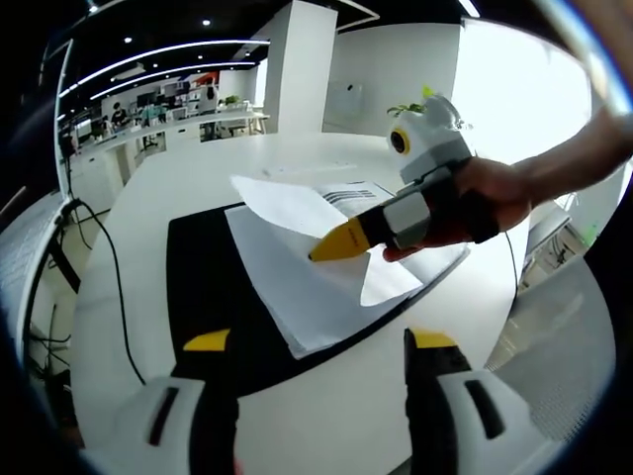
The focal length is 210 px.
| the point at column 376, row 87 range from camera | 2.44 metres |
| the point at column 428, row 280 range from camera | 0.26 metres |
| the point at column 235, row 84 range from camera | 5.17 metres |
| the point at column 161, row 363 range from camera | 0.13 metres |
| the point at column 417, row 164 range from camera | 0.17 metres |
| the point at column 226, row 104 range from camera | 3.78 metres |
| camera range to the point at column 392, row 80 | 2.21 metres |
